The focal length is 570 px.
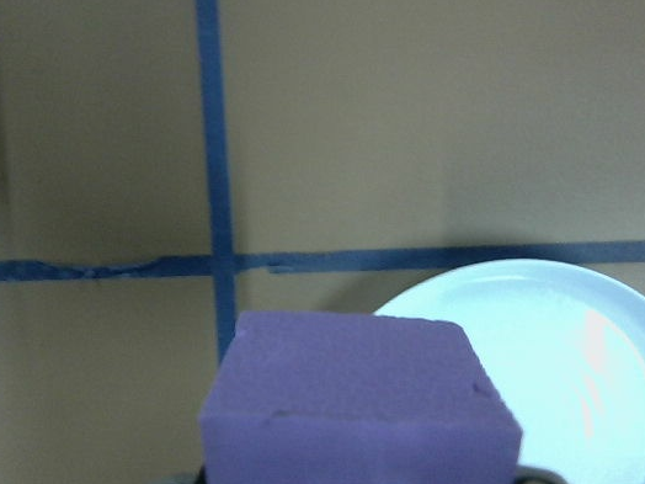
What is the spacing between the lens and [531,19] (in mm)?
254

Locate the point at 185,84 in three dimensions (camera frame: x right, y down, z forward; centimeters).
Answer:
(-6.2, -7.1, 25.2)

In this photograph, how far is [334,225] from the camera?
26.6 centimetres

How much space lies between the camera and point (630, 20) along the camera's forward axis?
0.840 ft

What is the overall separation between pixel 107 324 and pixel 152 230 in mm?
51

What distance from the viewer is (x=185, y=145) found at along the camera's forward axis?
10.13 inches

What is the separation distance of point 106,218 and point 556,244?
0.211 metres

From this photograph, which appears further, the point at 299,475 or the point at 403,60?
the point at 403,60

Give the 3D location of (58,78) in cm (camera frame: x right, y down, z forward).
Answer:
(-11.9, -7.4, 25.1)

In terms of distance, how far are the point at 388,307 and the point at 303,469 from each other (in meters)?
0.154

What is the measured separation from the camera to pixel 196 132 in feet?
0.841

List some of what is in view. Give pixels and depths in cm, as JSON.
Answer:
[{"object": "purple block", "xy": [360, 409], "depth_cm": 11.5}]

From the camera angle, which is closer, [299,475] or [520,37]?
[299,475]

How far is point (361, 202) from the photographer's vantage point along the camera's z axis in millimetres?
264

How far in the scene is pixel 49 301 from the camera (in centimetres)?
26.8

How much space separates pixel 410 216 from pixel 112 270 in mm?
142

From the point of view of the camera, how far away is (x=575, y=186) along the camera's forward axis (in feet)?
0.872
